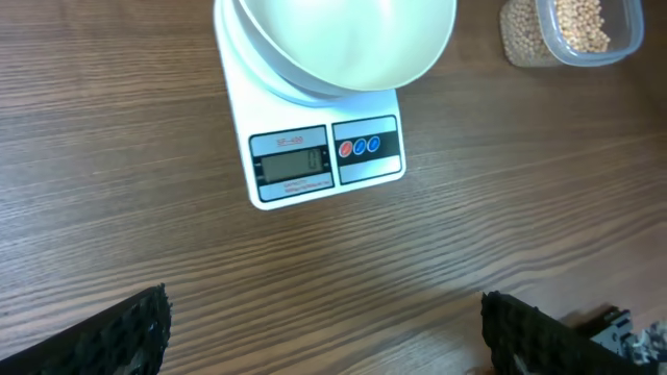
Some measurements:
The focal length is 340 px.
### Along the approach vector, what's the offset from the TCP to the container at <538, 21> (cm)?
32.5 cm along the approach axis.

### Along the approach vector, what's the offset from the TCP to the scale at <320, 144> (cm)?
20.9 cm along the approach axis.

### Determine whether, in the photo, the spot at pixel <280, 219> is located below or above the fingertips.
The spot at pixel <280, 219> appears above the fingertips in the photo.

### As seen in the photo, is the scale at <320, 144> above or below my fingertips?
In the photo, the scale at <320, 144> is above the fingertips.

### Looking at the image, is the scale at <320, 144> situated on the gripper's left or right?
Hmm, left.

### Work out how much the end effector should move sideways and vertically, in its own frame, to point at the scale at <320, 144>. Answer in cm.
The gripper should go 1.2 cm left and 2.2 cm down.

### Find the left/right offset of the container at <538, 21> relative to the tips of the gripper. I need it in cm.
Maybe 21.5 cm right.

